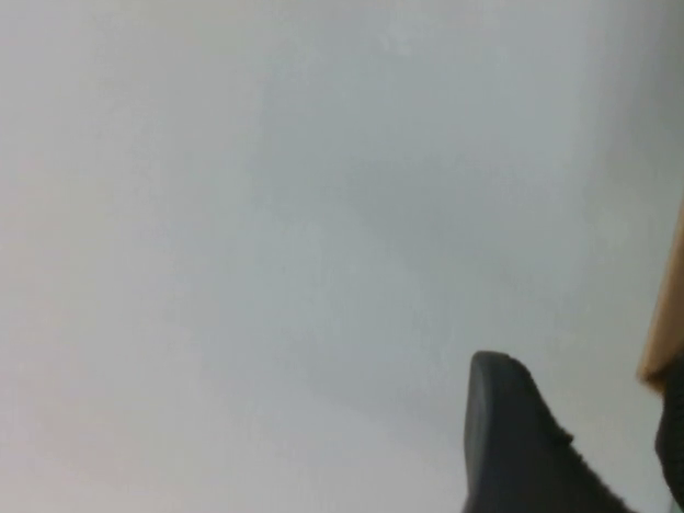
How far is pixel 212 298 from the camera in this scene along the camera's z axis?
0.259 meters

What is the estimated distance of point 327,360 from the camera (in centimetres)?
27.0

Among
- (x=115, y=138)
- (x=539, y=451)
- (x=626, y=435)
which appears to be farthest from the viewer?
(x=626, y=435)

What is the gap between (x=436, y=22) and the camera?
234 mm

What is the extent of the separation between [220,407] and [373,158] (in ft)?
0.394

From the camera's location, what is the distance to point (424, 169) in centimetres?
25.2

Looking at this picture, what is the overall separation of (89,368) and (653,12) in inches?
10.24

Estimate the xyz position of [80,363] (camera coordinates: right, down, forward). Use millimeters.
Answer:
(-106, 43, 269)

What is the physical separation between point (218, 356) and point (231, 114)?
0.316 feet

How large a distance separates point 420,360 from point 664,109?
13.9 centimetres

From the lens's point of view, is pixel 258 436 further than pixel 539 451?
Yes

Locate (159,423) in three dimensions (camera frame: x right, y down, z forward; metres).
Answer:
(-0.076, 0.070, 0.277)

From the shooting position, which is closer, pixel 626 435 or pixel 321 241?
pixel 321 241

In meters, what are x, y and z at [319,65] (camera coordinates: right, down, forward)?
(-0.008, -0.067, 0.237)

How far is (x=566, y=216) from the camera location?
27.6cm

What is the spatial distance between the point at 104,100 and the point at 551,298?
0.193m

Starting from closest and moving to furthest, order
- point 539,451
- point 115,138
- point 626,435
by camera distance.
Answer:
point 539,451, point 115,138, point 626,435

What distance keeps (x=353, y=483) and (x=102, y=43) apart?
20.1 centimetres

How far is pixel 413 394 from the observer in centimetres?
28.1

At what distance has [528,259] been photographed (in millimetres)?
278

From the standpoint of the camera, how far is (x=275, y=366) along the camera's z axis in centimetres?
26.6

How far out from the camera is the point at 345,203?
9.86 inches

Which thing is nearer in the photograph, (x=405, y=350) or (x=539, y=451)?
(x=539, y=451)
